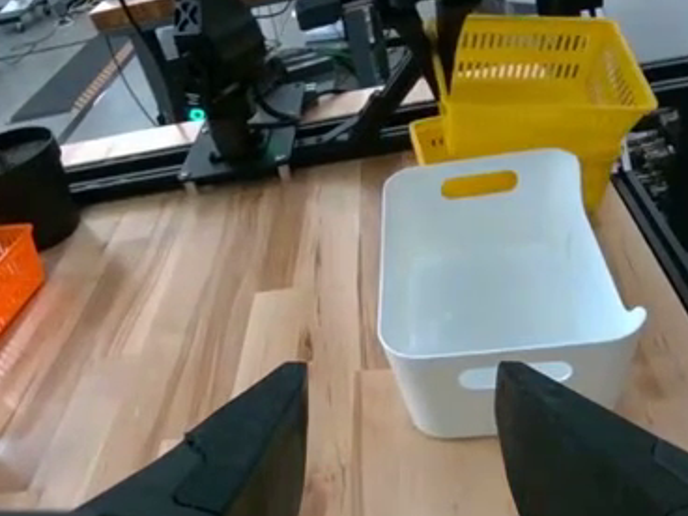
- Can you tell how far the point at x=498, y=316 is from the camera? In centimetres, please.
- 45.1 cm.
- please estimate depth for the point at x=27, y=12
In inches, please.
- 215.9 in.
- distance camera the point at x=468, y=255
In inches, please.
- 20.0 in.
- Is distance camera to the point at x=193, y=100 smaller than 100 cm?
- Yes.
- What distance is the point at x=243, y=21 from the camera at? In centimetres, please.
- 63.8 cm.
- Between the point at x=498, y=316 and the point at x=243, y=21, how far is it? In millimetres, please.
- 407 mm.
